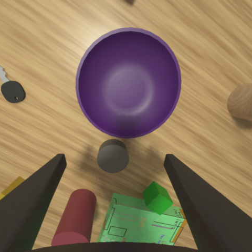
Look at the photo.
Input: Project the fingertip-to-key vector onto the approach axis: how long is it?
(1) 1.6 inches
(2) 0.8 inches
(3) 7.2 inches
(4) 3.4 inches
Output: (4) 3.4 inches
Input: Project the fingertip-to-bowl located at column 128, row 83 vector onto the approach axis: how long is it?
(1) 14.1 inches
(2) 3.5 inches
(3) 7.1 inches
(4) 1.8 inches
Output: (2) 3.5 inches
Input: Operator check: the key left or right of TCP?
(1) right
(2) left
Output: (2) left
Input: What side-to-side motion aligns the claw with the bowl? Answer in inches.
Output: right: 0.6 inches
